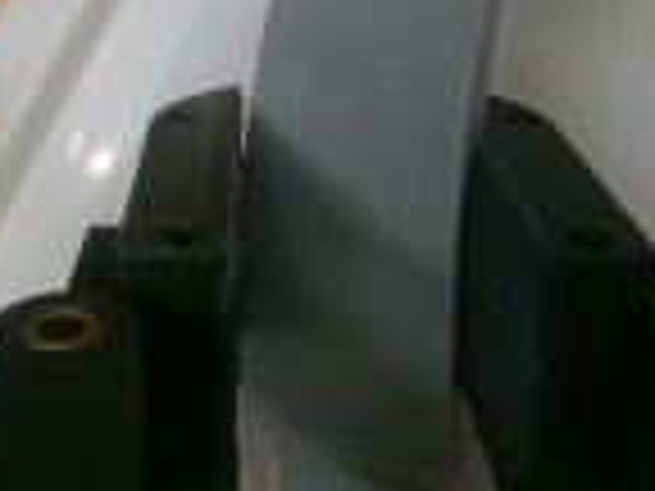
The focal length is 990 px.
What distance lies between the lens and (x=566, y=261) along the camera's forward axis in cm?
7.5

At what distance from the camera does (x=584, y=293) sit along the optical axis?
7.6 cm

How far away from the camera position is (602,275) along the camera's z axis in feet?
0.247

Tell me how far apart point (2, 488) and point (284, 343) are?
0.145ft

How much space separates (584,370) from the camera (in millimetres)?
78

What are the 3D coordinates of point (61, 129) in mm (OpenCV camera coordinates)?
(-46, -20, 166)

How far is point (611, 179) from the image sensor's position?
14.5 cm

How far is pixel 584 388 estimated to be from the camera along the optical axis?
0.079 m

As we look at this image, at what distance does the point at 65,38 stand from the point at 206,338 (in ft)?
0.364

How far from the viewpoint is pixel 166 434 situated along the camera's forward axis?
79 mm

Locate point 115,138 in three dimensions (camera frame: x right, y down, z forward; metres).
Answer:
(-0.036, -0.018, 0.163)

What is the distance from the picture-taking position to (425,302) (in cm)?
9.1

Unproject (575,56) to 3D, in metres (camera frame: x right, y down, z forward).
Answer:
(0.038, -0.029, 0.154)

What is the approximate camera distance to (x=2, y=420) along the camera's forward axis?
63 millimetres

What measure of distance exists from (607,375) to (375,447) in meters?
0.027

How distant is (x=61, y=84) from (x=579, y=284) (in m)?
0.118
